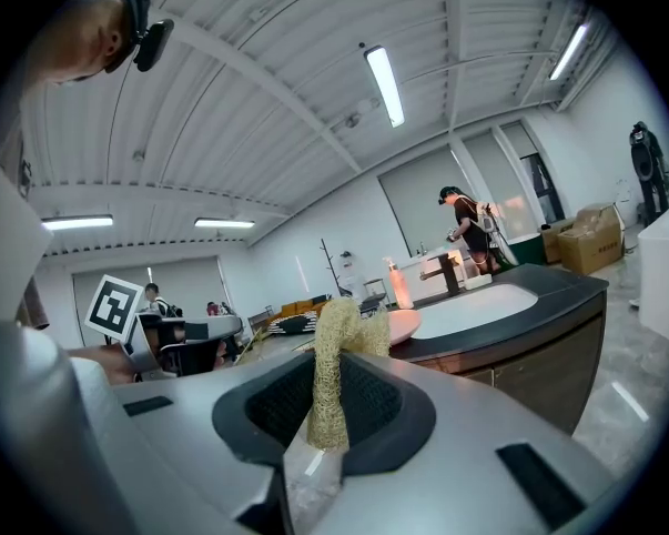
The depth of the faucet at pixel [450, 274] exceeds that of the plate at pixel [404, 325] by 0.1 m.
The spot at [263, 259] lies at roughly 4.5 m from the camera.
The camera is separated from the spot at [322, 195] by 3.4 m.
A string stretched from the faucet at pixel [450, 274] to the spot at [317, 157] would measure 2.7 m.
The camera's distance to the spot at [311, 213] comes out to 3.8 m.
The spot at [225, 245] appears at a camera distance of 4.2 m.
